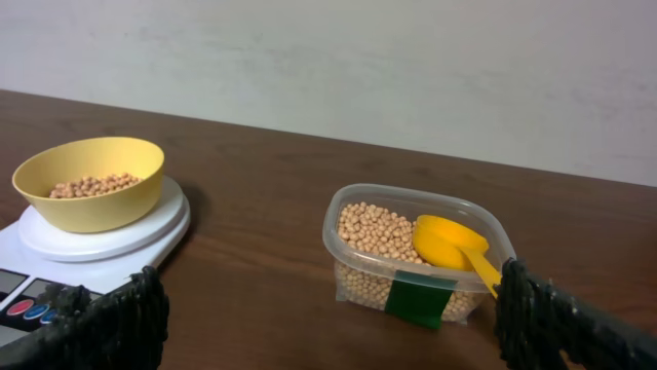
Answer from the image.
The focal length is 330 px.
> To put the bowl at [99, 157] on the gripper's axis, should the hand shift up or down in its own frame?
In gripper coordinates, pointing straight at the bowl at [99, 157] requires the gripper to move down.
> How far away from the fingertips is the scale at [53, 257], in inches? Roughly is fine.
It's 12 inches.
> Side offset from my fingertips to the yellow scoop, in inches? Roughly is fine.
Just about 4 inches to the right.
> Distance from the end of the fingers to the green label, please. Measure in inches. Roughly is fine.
8 inches.
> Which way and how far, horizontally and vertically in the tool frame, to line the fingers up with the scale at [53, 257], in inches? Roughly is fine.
Go 9 inches to the left and 4 inches down.
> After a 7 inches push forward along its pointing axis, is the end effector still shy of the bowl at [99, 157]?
yes
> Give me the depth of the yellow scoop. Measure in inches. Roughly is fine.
11 inches, roughly.
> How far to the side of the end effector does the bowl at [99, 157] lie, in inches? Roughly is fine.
Looks like 9 inches to the left.
